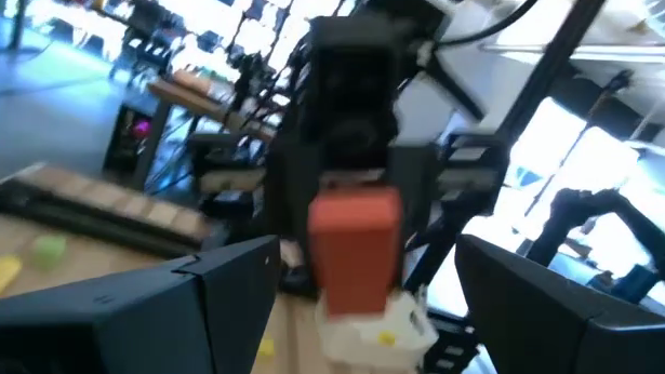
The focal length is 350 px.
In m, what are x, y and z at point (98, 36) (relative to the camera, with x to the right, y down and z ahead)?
(-2.493, -1.612, 3.755)

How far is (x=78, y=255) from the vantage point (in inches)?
20.49

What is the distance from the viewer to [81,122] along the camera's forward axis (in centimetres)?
284.4

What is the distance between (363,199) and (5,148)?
2.798 meters

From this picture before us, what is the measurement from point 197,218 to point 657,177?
5.476 m

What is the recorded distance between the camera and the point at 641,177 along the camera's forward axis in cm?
429.0

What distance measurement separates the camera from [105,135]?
283.2 centimetres

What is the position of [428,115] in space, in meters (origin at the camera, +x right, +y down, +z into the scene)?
(0.964, -0.721, 3.500)

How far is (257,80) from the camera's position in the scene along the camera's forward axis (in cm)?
195.7

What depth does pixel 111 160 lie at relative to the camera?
2.379m

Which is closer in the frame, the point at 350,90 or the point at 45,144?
the point at 350,90

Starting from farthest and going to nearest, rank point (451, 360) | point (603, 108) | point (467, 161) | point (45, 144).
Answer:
point (603, 108), point (45, 144), point (451, 360), point (467, 161)

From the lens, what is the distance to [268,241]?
0.326ft

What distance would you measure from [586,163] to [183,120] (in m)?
4.749

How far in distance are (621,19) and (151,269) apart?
144.00 inches

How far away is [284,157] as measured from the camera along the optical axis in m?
0.175

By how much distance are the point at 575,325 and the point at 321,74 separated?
0.155 m

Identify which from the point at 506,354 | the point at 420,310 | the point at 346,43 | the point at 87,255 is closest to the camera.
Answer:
the point at 506,354

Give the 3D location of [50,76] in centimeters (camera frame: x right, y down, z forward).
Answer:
(-271.8, -106.9, 339.0)

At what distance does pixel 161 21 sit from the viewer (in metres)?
3.718

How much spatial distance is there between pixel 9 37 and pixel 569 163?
21.014ft

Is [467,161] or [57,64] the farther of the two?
[57,64]

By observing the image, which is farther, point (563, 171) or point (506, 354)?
point (563, 171)
